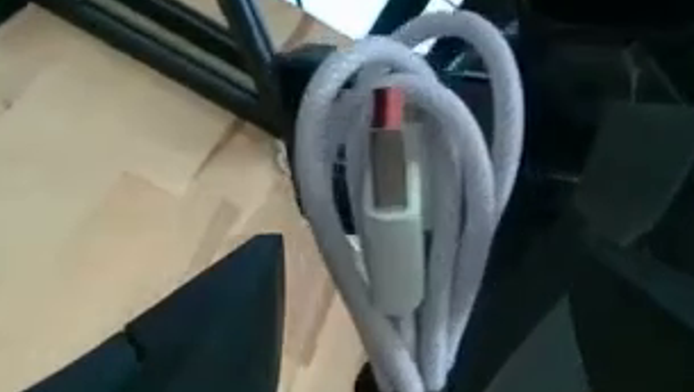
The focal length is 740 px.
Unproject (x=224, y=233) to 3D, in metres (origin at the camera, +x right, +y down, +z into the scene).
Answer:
(-0.087, 0.026, 0.533)

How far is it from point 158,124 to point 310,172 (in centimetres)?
49.1

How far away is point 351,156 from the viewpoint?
3.96 inches

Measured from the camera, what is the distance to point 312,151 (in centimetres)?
10.1

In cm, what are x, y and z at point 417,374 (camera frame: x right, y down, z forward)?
(1.1, 2.7, 11.4)

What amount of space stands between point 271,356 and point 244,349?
1.4cm

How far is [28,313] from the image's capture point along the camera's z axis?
438 mm

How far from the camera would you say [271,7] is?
0.718 meters

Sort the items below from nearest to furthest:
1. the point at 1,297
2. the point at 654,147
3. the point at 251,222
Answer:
1. the point at 654,147
2. the point at 1,297
3. the point at 251,222

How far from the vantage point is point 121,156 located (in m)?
0.536

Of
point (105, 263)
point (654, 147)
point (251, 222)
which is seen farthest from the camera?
point (251, 222)

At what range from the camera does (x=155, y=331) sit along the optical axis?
0.076 meters

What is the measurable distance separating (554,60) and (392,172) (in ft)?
0.316

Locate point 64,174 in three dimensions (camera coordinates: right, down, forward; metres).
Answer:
(-0.192, -0.015, 0.507)

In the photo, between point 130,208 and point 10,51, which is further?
point 10,51

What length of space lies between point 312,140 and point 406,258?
21 mm

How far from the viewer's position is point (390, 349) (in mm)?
111

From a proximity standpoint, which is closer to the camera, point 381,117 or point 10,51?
point 381,117

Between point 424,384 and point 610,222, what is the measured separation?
50 mm

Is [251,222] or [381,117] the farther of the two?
[251,222]

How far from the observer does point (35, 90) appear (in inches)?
21.22

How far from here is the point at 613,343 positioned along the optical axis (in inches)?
3.58
